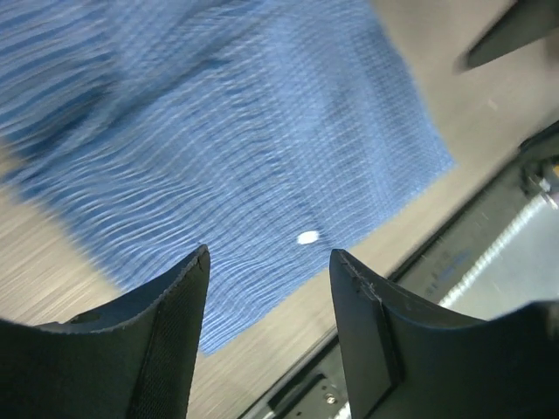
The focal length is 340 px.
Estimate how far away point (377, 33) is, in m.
0.262
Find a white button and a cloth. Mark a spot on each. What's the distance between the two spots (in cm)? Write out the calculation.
White button: at (307, 237), depth: about 27.4 cm
Cloth: at (258, 130), depth: about 22.2 cm
Gap across the image: about 8.2 cm
Depth gap = 27.4 - 22.2 = 5.2 cm
Distance = sqrt(gap across the image^2 + depth gap^2) = sqrt(8.2^2 + 5.2^2) = 9.7 cm
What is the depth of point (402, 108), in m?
0.269
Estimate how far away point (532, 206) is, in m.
0.562
